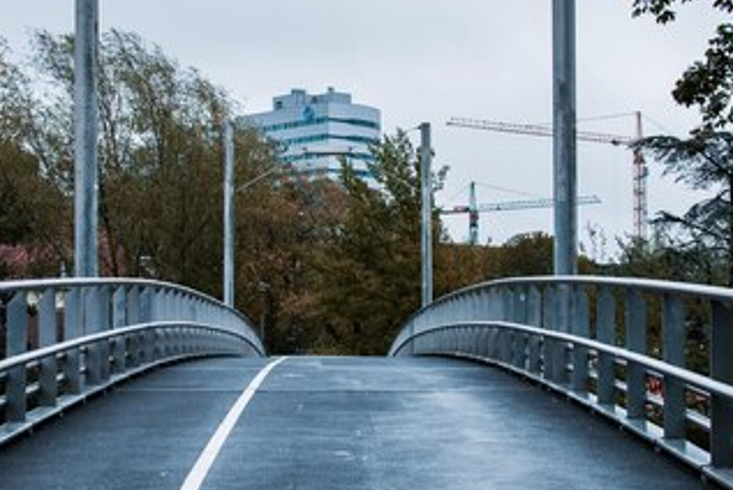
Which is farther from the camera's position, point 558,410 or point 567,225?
point 567,225

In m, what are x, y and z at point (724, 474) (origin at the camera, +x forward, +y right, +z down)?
(10.72, 2.20, 1.41)

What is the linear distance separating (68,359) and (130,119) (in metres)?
56.4

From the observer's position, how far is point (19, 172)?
2688 inches

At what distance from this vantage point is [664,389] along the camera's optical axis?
12550 millimetres

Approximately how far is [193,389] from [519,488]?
9.38 metres

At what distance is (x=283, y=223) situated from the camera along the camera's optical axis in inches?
3142

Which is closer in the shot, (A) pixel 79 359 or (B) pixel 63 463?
(B) pixel 63 463

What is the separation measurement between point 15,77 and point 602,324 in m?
58.7

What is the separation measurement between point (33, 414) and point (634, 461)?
5.32 metres

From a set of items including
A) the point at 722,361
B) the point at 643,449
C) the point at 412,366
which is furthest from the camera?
the point at 412,366

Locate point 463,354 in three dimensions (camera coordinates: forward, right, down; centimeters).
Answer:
(2940, 164, 186)

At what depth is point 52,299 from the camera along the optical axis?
15115 millimetres

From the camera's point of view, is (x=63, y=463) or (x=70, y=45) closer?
(x=63, y=463)

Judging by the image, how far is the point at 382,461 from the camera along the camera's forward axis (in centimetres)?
1249

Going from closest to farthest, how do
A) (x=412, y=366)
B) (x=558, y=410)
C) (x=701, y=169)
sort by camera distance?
1. (x=558, y=410)
2. (x=412, y=366)
3. (x=701, y=169)

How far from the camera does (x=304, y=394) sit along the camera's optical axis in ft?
63.4

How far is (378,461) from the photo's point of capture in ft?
41.0

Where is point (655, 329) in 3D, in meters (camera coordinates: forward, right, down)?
(51.90, 8.62, 2.52)

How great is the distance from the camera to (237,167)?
75309 mm

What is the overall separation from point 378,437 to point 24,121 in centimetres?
5830

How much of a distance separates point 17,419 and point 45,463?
5.54ft

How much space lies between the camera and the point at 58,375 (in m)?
17.3
